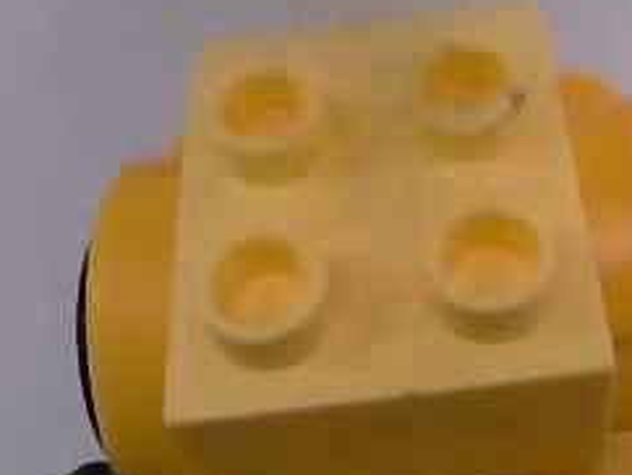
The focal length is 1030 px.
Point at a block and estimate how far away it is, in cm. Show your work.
Position in the image: (387, 311)
Endpoints: (172, 281), (585, 233)
Apparent span = sqrt((585 - 172)^2 + (281 - 233)^2) = 416 px
True span ≈ 3.2 cm
Depth = focal length * true span / apparent span = 1030 * 3.2 / 416 = 7.9 cm
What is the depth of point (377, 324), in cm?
7.5
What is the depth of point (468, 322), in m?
0.073
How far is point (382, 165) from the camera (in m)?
0.083
